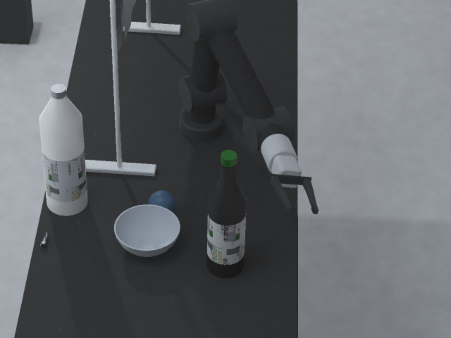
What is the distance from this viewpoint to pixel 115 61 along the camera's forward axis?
2676 millimetres

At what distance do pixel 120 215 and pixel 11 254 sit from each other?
115.9 centimetres

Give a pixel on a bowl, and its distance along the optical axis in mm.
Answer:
(146,229), 2735 mm

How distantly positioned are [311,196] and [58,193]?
0.54 metres

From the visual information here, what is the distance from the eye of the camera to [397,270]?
3766 mm

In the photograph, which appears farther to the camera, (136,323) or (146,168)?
(146,168)

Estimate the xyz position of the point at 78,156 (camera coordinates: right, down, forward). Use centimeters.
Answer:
(-30.3, -2.5, 268.1)

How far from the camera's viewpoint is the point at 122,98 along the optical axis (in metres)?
3.07

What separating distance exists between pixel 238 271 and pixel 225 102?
1.520ft

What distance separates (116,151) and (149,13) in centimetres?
53.1

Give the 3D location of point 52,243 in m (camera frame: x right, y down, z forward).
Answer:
(-0.361, 0.155, 2.708)

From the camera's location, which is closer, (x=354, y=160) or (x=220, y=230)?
(x=220, y=230)

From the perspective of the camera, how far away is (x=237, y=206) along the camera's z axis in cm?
252.3

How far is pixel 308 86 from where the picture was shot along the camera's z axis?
14.432 feet

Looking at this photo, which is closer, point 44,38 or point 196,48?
point 196,48

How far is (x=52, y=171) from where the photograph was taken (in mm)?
2692

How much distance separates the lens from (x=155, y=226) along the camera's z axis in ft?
8.97

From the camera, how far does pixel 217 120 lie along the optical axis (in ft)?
9.73
